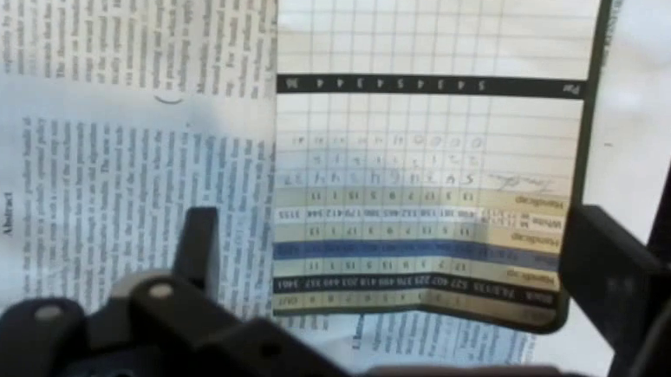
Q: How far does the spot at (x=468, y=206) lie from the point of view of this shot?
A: 22.8 cm
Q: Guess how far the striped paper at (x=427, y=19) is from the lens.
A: 20.5 cm
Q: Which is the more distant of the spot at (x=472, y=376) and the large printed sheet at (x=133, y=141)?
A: the large printed sheet at (x=133, y=141)
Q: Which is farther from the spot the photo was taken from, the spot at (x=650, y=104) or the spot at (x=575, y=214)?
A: the spot at (x=650, y=104)
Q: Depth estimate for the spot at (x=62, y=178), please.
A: 20.6 cm
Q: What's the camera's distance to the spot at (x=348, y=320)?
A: 23.6 cm
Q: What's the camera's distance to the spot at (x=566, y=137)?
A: 22.3 cm
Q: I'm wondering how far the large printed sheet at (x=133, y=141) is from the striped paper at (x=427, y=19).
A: 10.3 cm
